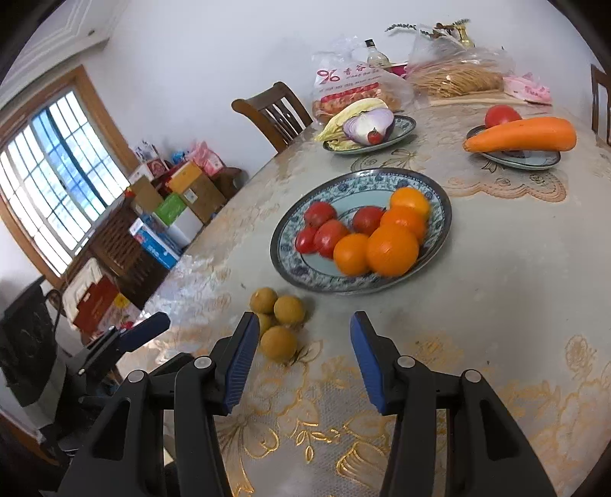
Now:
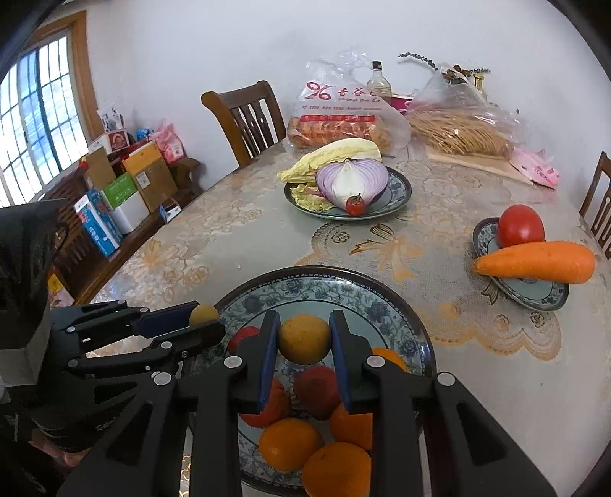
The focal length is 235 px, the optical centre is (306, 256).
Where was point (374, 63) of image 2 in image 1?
[367, 42]
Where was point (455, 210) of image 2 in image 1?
[455, 130]
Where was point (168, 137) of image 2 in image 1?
[205, 154]
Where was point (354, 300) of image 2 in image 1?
[385, 184]
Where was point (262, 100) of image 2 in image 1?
[283, 99]
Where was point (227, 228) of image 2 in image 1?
[286, 182]
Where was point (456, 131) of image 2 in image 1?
[448, 77]
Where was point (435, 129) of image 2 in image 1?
[431, 81]
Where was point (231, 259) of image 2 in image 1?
[294, 194]
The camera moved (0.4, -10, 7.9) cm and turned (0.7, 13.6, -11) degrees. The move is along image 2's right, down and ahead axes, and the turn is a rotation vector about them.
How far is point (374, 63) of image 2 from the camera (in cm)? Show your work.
In image 1: (367, 42)
Lens distortion: too large to triangulate
Estimated depth: about 51.6 cm
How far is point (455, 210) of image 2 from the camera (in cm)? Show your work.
In image 1: (455, 130)
Lens distortion: too large to triangulate
Estimated depth: about 27.5 cm
